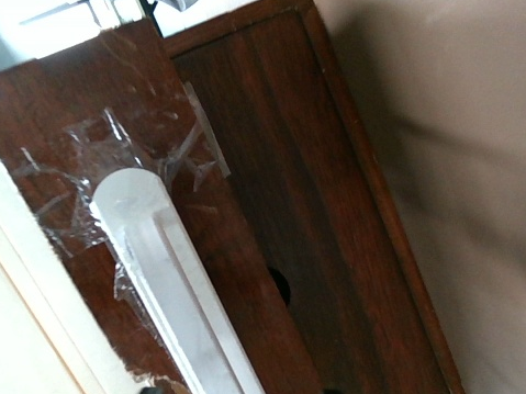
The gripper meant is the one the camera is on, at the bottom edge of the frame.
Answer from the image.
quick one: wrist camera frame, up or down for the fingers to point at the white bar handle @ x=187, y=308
up
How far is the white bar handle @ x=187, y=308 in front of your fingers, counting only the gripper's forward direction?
~2.5 cm
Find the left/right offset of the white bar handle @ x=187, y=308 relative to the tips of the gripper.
2.2 cm to the left
